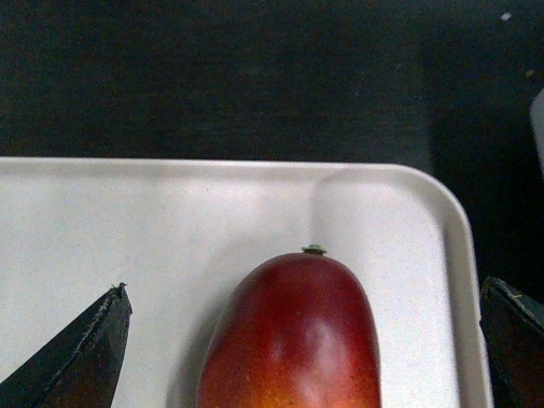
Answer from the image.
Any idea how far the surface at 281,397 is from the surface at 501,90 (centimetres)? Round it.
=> 19 centimeters
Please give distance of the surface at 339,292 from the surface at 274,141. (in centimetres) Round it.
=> 10 centimeters
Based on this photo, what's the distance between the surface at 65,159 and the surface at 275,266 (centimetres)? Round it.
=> 13 centimeters
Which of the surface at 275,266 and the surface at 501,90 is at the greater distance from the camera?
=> the surface at 501,90
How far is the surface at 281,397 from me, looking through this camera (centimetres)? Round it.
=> 12 centimeters
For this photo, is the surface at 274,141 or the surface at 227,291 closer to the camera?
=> the surface at 227,291
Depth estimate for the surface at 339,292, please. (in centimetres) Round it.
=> 15 centimeters
